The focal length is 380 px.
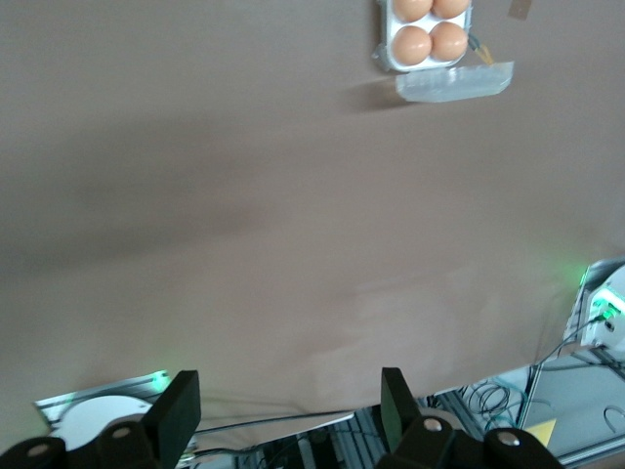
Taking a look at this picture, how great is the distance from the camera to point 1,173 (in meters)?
0.423

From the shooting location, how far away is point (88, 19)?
37.9 cm

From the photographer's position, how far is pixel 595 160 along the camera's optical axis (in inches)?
25.09

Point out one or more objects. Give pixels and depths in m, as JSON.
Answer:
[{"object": "box", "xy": [425, 64], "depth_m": 0.447}]

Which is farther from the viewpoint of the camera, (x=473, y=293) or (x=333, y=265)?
(x=473, y=293)

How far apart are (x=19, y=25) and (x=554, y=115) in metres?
0.687

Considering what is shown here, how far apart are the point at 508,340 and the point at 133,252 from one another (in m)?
0.760

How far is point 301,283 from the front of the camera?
1.972ft

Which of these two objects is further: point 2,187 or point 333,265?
point 333,265

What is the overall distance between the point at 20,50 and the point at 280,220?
33.7 centimetres

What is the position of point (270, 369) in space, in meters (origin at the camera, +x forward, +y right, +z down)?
(0.673, -0.081, 0.233)

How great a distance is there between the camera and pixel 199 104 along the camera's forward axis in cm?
44.2

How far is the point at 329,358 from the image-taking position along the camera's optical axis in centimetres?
69.9

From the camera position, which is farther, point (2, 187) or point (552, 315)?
point (552, 315)

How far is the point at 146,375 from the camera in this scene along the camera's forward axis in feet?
1.997

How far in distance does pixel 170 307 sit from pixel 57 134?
27.0 centimetres

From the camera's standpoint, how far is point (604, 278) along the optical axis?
801 mm

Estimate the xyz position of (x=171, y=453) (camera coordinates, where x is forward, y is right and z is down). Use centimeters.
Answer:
(12.4, -4.8, 7.1)
